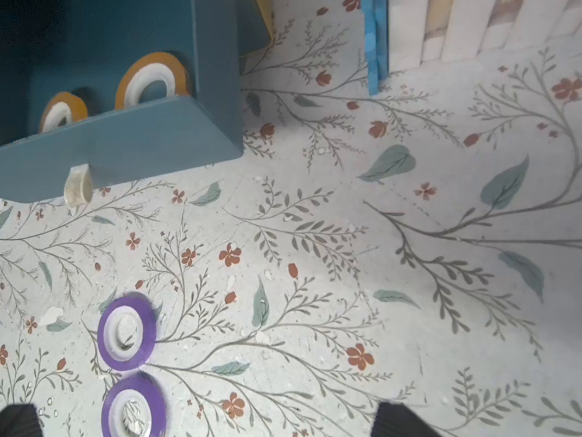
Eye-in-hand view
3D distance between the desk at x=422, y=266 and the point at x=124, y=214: 24cm.
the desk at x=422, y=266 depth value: 24cm.
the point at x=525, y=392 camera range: 22cm.
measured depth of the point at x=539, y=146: 24cm.
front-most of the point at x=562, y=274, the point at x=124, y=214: The point at x=562, y=274.
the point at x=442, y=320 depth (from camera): 23cm.
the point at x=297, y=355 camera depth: 25cm.
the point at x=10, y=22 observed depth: 24cm.
